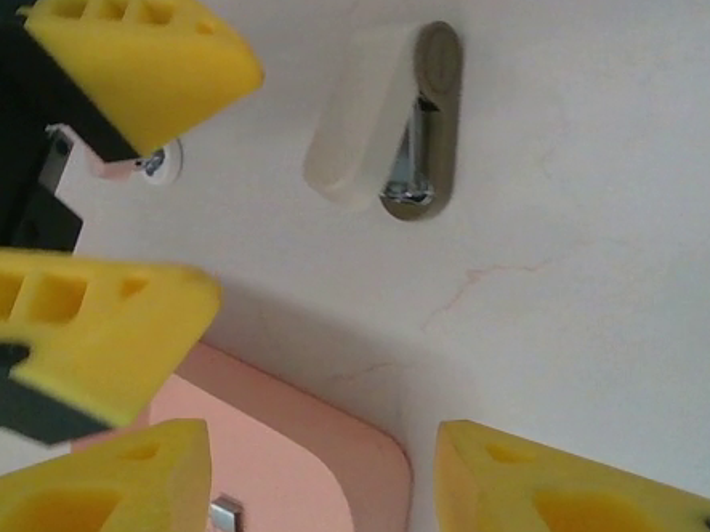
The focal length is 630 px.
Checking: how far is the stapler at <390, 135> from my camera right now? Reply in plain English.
From the viewpoint of this photo, the stapler at <390, 135> is 18.9 centimeters away.
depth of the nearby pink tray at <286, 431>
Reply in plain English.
From the lens, the nearby pink tray at <286, 431> is about 22.5 centimeters away.
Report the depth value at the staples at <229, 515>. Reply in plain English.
Seen from the camera, the staples at <229, 515> lie at a depth of 29.5 centimeters.
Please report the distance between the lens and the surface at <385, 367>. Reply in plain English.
The surface at <385, 367> is at a depth of 24.3 centimeters.
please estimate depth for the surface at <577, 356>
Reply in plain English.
The camera sees the surface at <577, 356> at a depth of 19.7 centimeters.
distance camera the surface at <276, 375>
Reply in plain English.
The scene depth at the surface at <276, 375> is 28.3 centimeters.
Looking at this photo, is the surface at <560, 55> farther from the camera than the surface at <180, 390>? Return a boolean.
false
